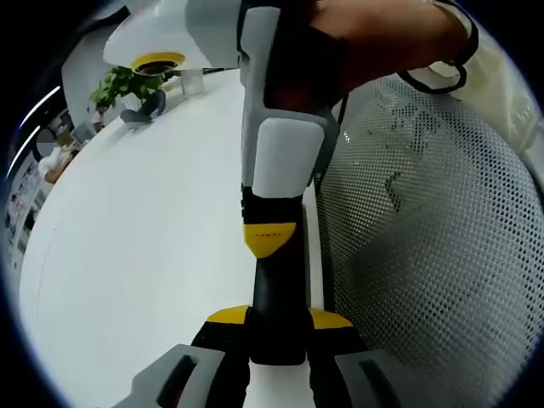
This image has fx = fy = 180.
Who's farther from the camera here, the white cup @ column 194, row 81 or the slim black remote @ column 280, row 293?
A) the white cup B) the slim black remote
A
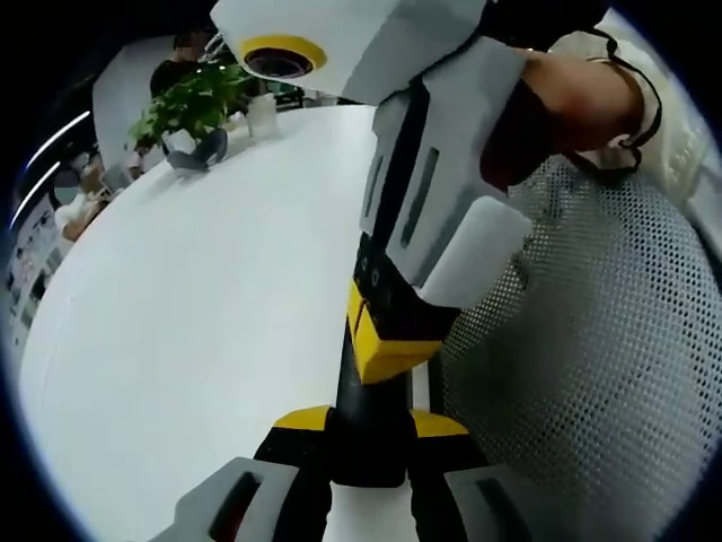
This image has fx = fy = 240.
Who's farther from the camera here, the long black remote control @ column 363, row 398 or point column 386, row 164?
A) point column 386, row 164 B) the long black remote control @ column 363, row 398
B
